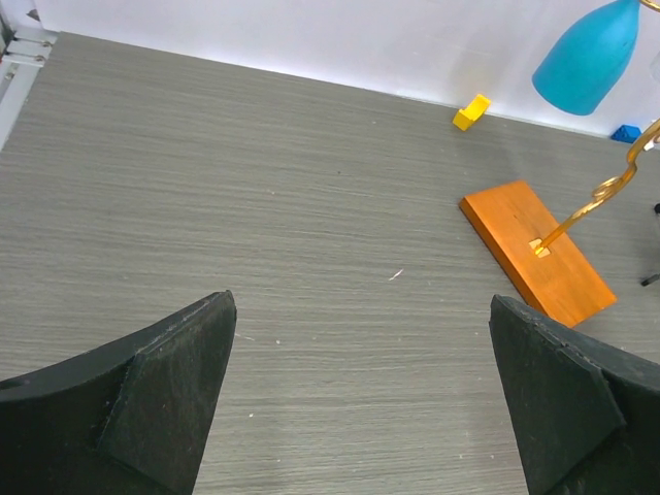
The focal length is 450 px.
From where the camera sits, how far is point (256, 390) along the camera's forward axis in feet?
1.359

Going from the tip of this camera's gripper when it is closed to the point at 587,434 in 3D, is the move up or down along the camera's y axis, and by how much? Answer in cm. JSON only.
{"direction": "down", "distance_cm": 1.7}

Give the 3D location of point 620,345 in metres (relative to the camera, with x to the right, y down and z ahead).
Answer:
(0.370, 0.126, 0.533)

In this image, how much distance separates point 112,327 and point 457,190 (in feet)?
1.484

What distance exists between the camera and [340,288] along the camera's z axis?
0.492 metres

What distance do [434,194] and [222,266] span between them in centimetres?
30.1

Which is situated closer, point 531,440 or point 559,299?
point 531,440

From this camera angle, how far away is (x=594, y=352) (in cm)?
8.8

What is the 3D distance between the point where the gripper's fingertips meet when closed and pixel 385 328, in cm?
33.8

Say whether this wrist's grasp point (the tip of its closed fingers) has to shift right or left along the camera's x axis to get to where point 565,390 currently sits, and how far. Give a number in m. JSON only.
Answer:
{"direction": "right", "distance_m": 0.039}

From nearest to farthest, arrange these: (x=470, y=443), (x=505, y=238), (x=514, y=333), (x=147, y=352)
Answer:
(x=147, y=352)
(x=514, y=333)
(x=470, y=443)
(x=505, y=238)

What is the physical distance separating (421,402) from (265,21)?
0.530m

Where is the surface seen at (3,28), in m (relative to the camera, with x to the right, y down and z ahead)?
(-0.416, -0.281, 0.606)

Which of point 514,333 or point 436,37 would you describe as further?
point 436,37

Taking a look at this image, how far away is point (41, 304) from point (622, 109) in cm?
92.5

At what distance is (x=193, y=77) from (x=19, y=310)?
0.363m

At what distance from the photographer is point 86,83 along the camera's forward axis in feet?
1.869

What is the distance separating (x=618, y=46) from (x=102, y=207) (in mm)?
550

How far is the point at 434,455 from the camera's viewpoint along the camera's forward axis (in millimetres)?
415

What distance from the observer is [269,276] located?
0.480m

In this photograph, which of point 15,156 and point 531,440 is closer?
point 531,440

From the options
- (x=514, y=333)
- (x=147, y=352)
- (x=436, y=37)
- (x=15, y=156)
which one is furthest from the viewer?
(x=436, y=37)

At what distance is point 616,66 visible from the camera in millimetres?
429

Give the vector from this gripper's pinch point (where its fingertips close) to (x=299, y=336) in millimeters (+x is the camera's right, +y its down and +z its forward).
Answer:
(-40, 71, 302)

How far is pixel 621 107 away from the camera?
0.770 m

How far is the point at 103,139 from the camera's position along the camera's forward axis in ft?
1.732

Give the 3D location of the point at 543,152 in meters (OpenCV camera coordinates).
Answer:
(0.360, -0.160, 0.717)
